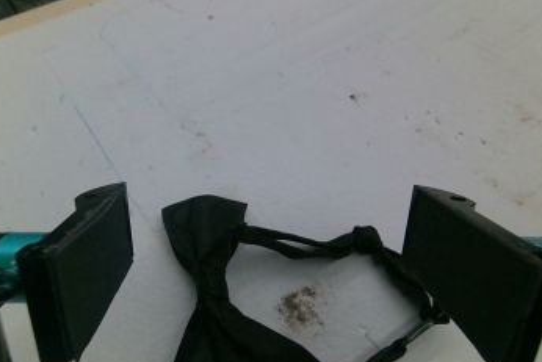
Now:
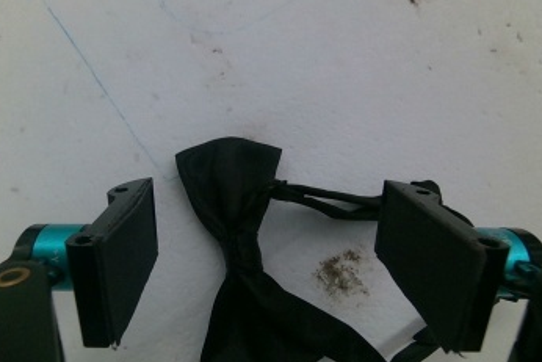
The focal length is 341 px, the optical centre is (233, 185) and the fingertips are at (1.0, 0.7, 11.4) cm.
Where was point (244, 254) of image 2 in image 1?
[211, 283]
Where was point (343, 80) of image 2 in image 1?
[300, 154]
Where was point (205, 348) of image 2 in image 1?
out of view
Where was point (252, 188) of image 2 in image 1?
[222, 231]
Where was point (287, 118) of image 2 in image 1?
[254, 182]
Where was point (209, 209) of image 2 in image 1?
[185, 249]
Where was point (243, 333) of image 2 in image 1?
[208, 355]
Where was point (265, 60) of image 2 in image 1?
[238, 140]
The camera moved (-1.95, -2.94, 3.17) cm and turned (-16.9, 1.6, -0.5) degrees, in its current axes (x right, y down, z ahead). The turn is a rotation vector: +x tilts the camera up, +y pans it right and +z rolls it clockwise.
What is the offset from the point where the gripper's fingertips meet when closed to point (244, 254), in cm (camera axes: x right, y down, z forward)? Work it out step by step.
Same point in image 1: (211, 283)
Lens distortion: small
Corrected for the turn = (211, 283) rotated by (16.9, -1.6, 0.5) degrees = (202, 180)
Parallax in y = 180 - 254 = -74 px
Pixels from centre = 180 - 185 = -5 px
Depth = (focal length · move down - pixels from centre · move ahead) / parallax = (341 · (-2.94) - (-5) · 3.17) / (-74) = (-1002.54 - (-15.85)) / (-74) = -986.69 / (-74) = 13.3 cm
Right of the camera = (x - centre x) · depth / focal length = (244 - 233) · 13.3 / 341 = 0.4 cm
Down from the camera = (y - centre y) · depth / focal length = (254 - 185) · 13.3 / 341 = 2.7 cm
Offset = (right, down, depth) - fingertips = (0.4, 2.7, 13.3) - (1.0, 0.7, 11.4) = (-0.6, 2.0, 1.9) cm
If I closed now, would that point be between the fingertips? no
